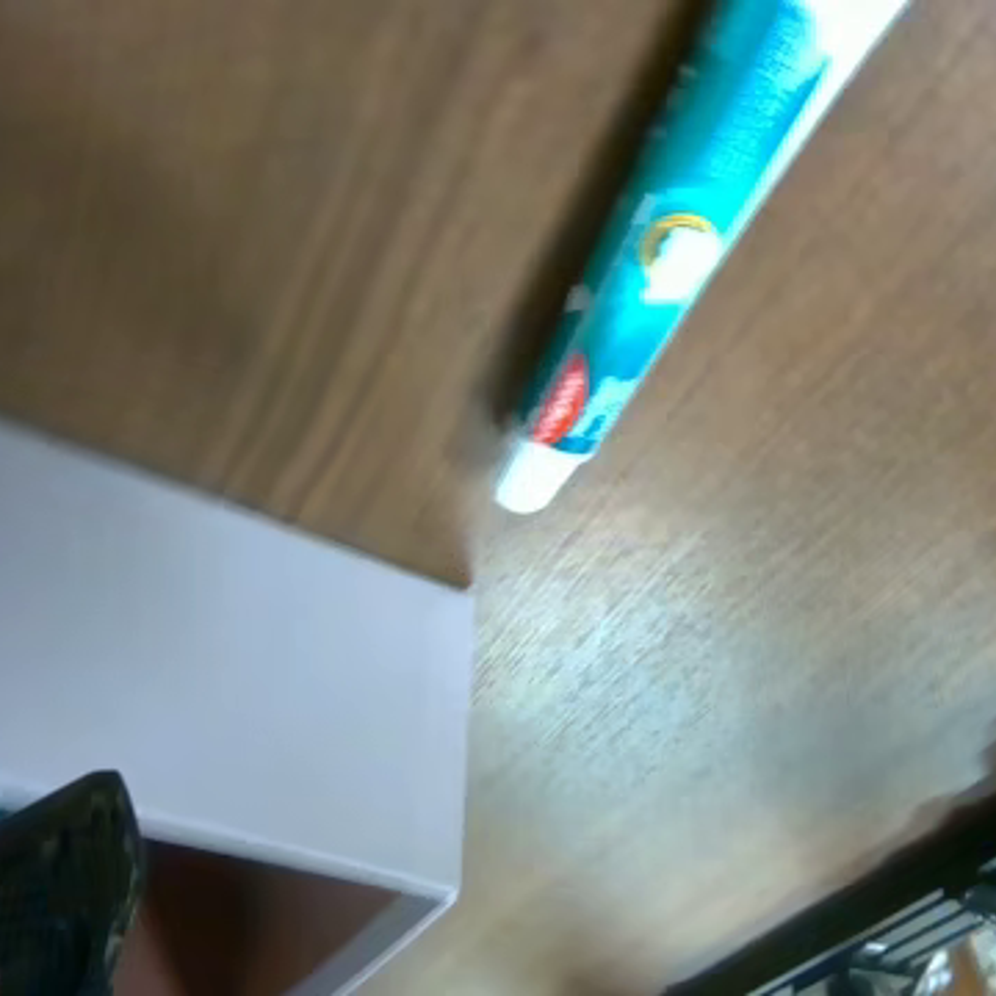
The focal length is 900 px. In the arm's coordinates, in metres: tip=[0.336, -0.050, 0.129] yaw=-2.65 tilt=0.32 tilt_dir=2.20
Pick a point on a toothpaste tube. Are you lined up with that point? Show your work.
Toothpaste tube: pixel (778, 56)
Where the gripper would land: (546, 231)
Offset right in the picture: about 0.042 m
Offset up in the picture: about 0.039 m
Picture right, in the arm's axes = (cos(yaw), sin(yaw)) = (cos(-2.65), sin(-2.65)) = (-0.882, -0.472)
Picture up, in the arm's axes = (-sin(yaw), cos(yaw)) = (0.472, -0.882)
Move = offset right * picture right + offset up * picture up = 0.042 * (-0.882, -0.472) + 0.039 * (0.472, -0.882) = (-0.019, -0.054) m
Goal = tip + move = (0.336, -0.050) + (-0.019, -0.054) = (0.317, -0.104) m
Distance to move = sqrt((-0.019)^2 + (-0.054)^2) = 0.057 m
Lined up (within 0.02 m)? 0.057 >= 0.02, so no
